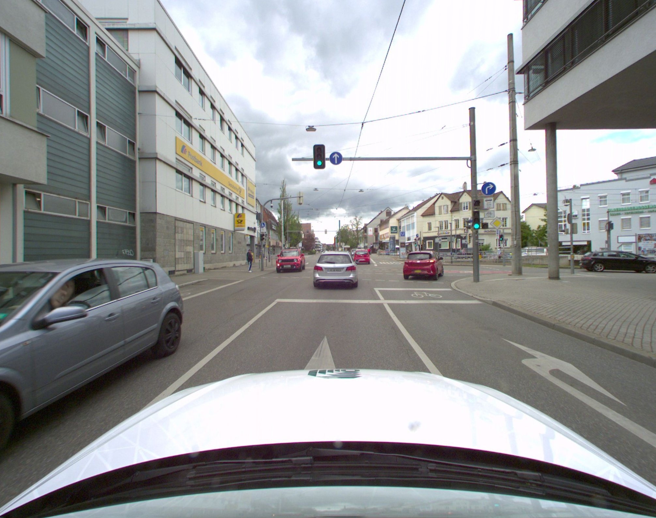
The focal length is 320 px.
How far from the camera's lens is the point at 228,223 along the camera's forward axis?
29.2 m

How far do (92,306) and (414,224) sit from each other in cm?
7601

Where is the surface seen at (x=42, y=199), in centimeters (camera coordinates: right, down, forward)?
(-996, -206, 1107)

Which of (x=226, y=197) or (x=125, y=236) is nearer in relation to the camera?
(x=125, y=236)

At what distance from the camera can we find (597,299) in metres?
9.04

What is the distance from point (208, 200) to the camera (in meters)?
24.2

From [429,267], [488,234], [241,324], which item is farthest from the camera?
[488,234]

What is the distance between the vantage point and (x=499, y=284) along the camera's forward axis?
489 inches

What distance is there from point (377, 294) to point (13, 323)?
367 inches

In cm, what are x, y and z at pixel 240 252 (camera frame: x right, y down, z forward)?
(-922, -70, 3337)

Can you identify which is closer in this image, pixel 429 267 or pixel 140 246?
pixel 429 267

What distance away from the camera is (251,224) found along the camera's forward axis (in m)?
38.3

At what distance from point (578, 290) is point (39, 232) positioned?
60.7ft

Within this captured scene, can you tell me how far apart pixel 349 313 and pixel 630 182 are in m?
50.8

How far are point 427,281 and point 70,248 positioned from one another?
1525 cm

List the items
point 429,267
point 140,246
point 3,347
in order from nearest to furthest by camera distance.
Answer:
point 3,347, point 429,267, point 140,246

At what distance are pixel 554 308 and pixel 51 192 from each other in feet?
54.1

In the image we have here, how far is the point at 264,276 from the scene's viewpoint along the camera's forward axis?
65.0ft

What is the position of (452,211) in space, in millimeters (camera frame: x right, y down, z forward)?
(24309, -9128, 61452)

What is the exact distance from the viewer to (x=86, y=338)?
10.3ft

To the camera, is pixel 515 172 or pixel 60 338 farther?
pixel 515 172

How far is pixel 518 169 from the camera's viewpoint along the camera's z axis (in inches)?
663

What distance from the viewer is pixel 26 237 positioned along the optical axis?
10684 millimetres
